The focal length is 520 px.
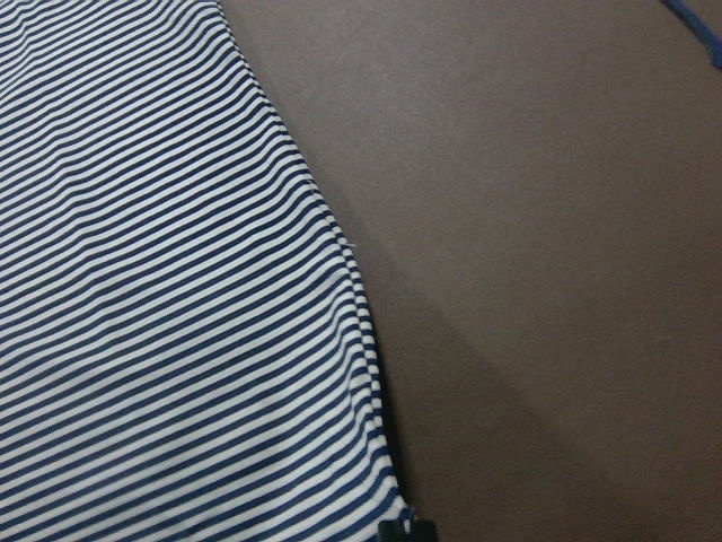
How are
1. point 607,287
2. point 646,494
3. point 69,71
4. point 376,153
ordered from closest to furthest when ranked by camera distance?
point 646,494
point 607,287
point 376,153
point 69,71

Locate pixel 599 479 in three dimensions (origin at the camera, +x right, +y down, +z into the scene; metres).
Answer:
(0.087, 0.077, 0.191)

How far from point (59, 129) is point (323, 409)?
211 mm

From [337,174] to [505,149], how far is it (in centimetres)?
7.7

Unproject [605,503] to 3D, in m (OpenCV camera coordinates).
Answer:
(0.088, 0.085, 0.189)

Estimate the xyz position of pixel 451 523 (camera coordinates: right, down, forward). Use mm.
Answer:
(34, 96, 197)

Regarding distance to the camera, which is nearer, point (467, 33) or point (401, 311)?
point (401, 311)

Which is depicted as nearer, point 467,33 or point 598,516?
point 598,516

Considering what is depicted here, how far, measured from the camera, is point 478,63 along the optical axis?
24.8 cm

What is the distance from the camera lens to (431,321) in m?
0.219

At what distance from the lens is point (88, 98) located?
28.4cm

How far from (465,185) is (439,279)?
44mm

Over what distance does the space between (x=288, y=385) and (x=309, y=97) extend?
14.1cm

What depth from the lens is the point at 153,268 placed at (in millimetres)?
246

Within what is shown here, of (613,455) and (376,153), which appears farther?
(376,153)

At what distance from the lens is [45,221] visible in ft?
0.870

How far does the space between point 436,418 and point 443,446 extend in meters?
0.011

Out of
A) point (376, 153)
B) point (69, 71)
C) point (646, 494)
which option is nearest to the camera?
point (646, 494)

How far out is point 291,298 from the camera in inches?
9.07

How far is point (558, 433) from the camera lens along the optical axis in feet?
0.649

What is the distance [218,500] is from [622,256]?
0.191 m

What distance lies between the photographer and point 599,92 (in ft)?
0.761

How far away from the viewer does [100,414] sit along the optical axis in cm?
23.2
